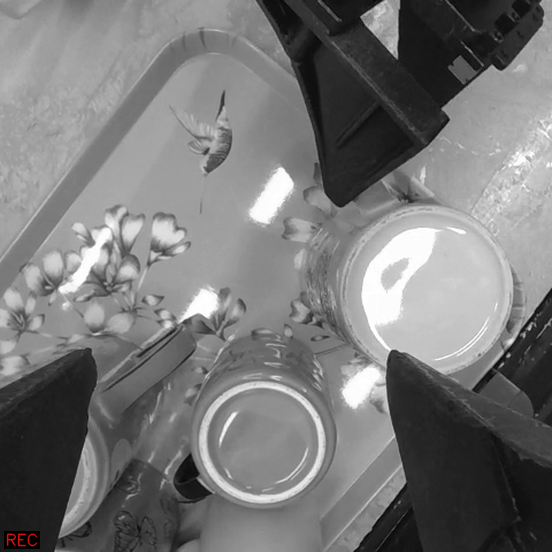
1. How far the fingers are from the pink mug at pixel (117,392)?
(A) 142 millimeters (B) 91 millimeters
A
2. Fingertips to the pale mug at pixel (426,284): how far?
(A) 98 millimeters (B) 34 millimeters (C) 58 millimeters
A
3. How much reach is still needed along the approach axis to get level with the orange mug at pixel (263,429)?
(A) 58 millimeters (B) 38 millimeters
B
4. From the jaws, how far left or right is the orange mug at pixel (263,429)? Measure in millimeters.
Right: 7 millimeters.
